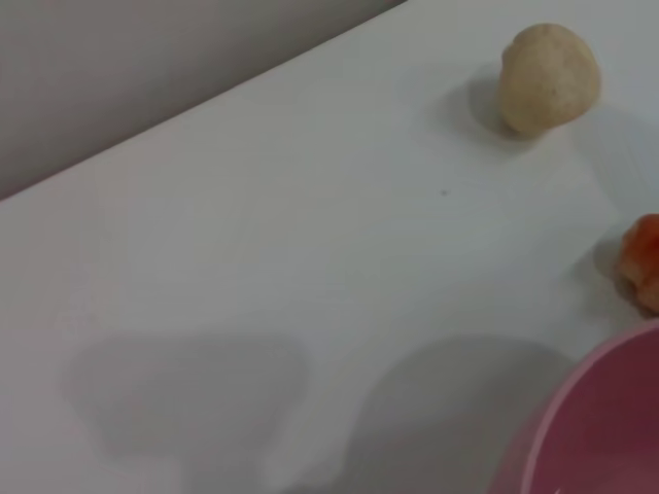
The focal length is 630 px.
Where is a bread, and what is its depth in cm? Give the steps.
Pixel: (644, 262)
Opposite edges: (637, 220), (637, 304)
Size in pixels = 304 - 220 = 84 px
Physical size ≈ 4.4 cm
Distance = focal length * physical size / size in pixels = 630 * 4.4 / 84 = 33.0 cm
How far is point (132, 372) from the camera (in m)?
0.29
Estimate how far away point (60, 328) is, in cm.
29.5
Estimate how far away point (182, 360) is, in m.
0.29
